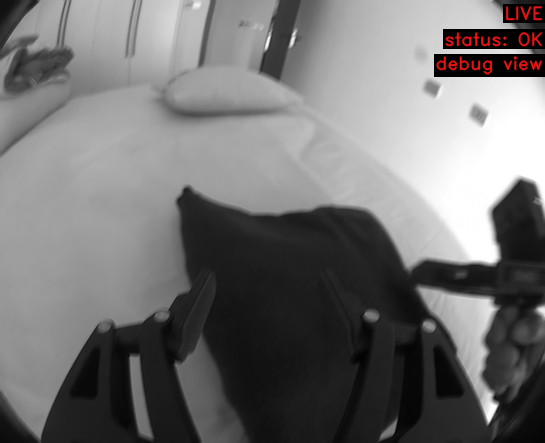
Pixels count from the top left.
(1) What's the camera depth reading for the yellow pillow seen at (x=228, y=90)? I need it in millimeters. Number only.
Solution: 416
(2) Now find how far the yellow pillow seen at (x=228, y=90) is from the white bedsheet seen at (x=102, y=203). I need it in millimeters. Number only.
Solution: 372
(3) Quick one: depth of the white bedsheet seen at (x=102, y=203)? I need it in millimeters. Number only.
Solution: 211
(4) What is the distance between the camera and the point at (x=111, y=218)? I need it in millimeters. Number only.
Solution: 199
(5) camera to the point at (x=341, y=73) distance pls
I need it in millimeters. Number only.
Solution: 1479
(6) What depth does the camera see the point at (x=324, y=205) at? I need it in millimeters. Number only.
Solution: 284
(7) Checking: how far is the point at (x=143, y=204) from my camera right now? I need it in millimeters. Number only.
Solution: 225
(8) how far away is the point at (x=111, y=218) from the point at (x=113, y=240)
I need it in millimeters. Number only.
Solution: 39
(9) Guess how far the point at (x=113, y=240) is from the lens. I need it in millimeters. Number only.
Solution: 179
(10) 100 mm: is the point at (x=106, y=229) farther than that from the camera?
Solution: yes
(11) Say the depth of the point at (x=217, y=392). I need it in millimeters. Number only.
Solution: 105
